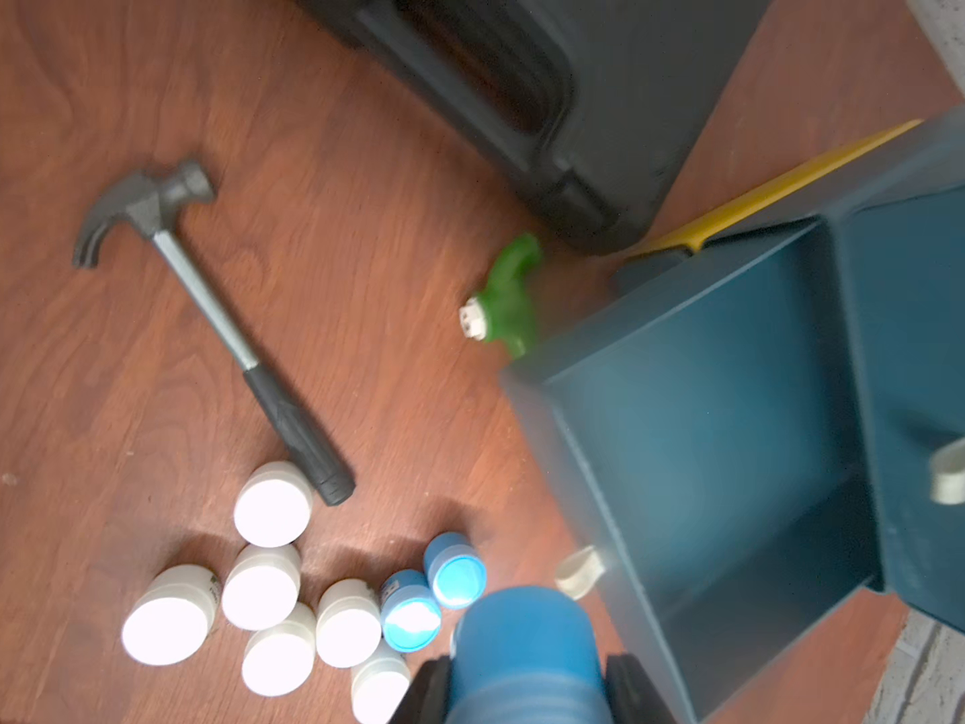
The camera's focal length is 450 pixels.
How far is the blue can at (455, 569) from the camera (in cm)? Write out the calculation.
Real span ≈ 3.1 cm
Edges: (430, 584), (478, 556)
Apparent span = √((478 − 430)² + (584 − 556)²) = 56 px
Depth = focal length × real span ÷ apparent span = 450 × 3.1 ÷ 56 = 24.9 cm
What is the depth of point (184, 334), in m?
0.227
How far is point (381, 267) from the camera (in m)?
0.255
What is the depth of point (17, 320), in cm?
20.3
